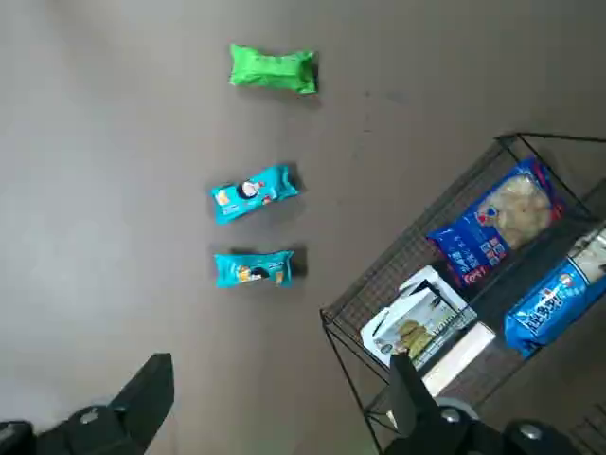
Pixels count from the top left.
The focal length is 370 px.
Operator: Figure out whether the point at 70,432 or the point at 556,158 is nearer the camera.
Robot: point at 70,432
Operator: Could you check which is nearer to the camera, the point at 182,207 or the point at 445,400?
Robot: point at 445,400
Operator: I want to know how far the point at 247,168 is from the camera. I need it in inches. Leave out the unit.
Robot: 22.7
Operator: Between the point at 70,432 and the point at 182,207, what's the distance, in inches? Leave out the unit.
Robot: 20.4
